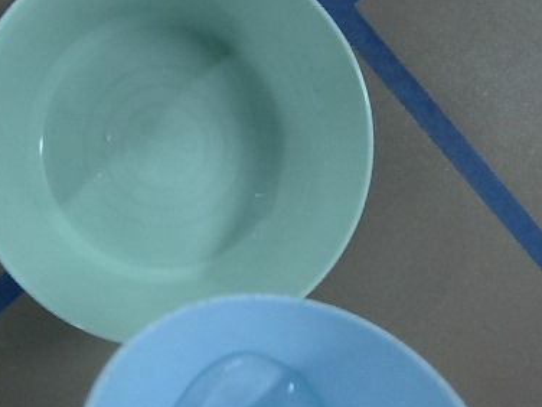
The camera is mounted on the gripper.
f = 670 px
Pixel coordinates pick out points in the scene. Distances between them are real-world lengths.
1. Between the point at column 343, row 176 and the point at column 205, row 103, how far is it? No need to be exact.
0.06 m
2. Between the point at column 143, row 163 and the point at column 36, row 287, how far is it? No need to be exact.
0.06 m
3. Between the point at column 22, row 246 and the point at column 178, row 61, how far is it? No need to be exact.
0.08 m
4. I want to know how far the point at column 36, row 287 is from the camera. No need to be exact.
0.19 m
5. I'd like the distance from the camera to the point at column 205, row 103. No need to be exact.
0.23 m
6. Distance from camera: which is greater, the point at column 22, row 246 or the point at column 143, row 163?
the point at column 143, row 163
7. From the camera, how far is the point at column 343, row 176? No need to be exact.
0.21 m
